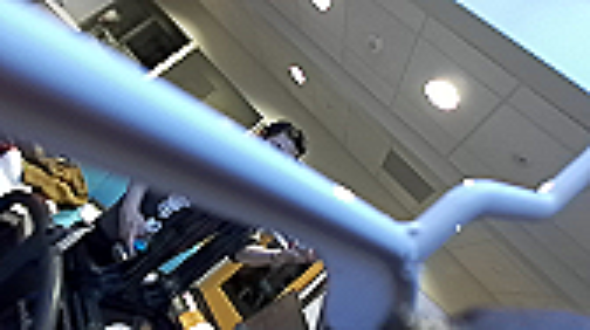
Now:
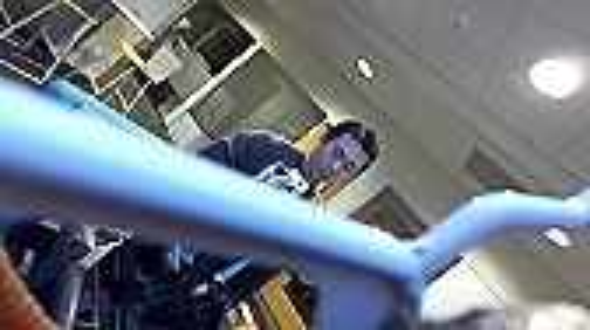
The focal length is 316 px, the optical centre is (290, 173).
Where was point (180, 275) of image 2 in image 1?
[132, 265]
